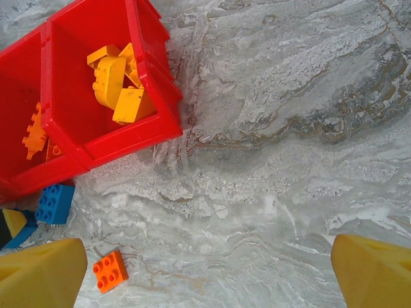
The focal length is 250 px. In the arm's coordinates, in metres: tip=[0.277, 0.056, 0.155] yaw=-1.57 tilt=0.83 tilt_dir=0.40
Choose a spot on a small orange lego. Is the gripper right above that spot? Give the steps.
Small orange lego: pixel (109, 271)
Going straight down, the gripper lands at: (273, 239)
Error right in the picture ~ -0.170 m
Error up in the picture ~ -0.030 m
Picture right, in the arm's axes = (cos(yaw), sin(yaw)) = (cos(-1.57), sin(-1.57)) = (0.001, -1.000)
Picture up, in the arm's axes = (-sin(yaw), cos(yaw)) = (1.000, 0.001)
Move = error right * picture right + error up * picture up = -0.170 * (0.001, -1.000) + (-0.030) * (1.000, 0.001) = (-0.030, 0.170) m
Target = tip + move = (0.277, 0.056) + (-0.030, 0.170) = (0.247, 0.226) m
Distance to move = sqrt((-0.030)**2 + 0.170**2) = 0.173 m
Lined up (within 0.02 m)? 0.173 >= 0.02, so no
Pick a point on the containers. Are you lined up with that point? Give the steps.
Containers: pixel (128, 144)
Going straight down, the gripper lands at: (273, 239)
Error right in the picture ~ -0.129 m
Error up in the picture ~ 0.094 m
Picture right, in the arm's axes = (cos(yaw), sin(yaw)) = (cos(-1.57), sin(-1.57)) = (0.001, -1.000)
Picture up, in the arm's axes = (-sin(yaw), cos(yaw)) = (1.000, 0.001)
Move = error right * picture right + error up * picture up = -0.129 * (0.001, -1.000) + 0.094 * (1.000, 0.001) = (0.094, 0.129) m
Target = tip + move = (0.277, 0.056) + (0.094, 0.129) = (0.371, 0.185) m
Distance to move = sqrt(0.094**2 + 0.129**2) = 0.160 m
Lined up (within 0.02 m)? 0.160 >= 0.02, so no
